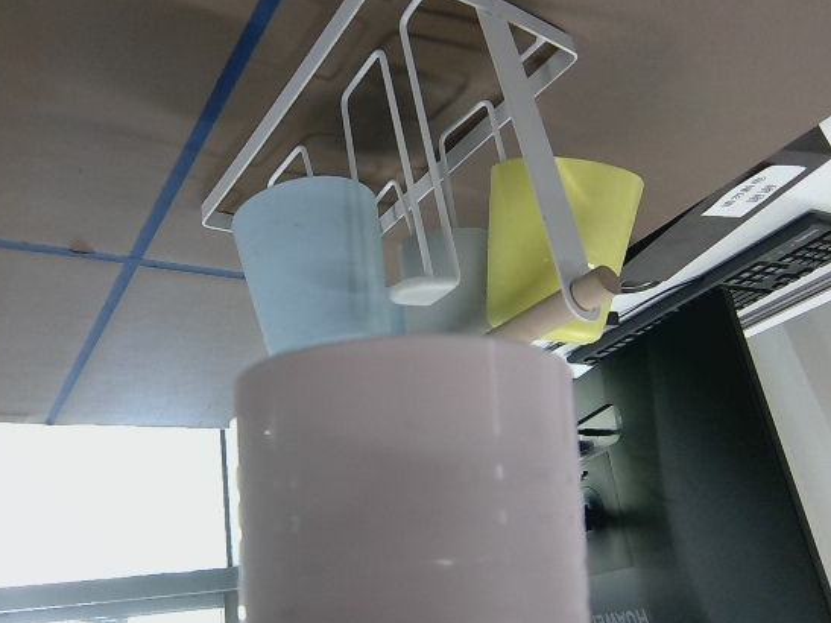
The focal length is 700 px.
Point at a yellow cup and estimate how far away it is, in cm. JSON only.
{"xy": [605, 192], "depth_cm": 32.8}
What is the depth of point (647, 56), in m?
0.411
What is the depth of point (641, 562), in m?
0.722
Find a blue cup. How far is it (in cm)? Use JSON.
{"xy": [307, 233], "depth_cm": 32.3}
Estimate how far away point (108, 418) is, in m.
0.839
